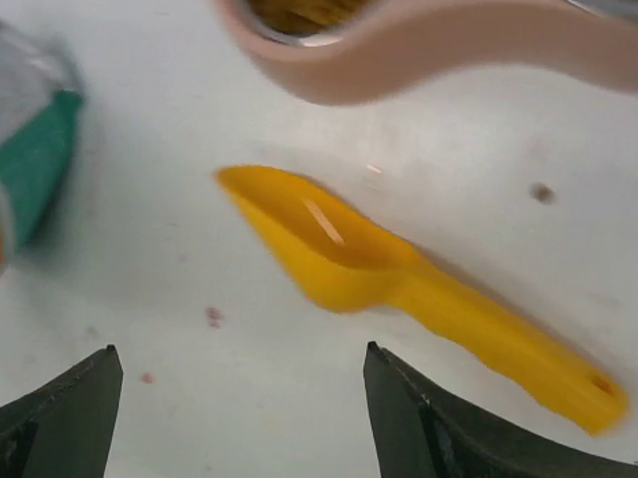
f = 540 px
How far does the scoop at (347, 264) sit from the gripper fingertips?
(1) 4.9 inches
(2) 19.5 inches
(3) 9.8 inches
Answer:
1
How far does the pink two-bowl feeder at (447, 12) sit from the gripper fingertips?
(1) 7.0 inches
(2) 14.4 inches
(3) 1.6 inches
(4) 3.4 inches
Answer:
1
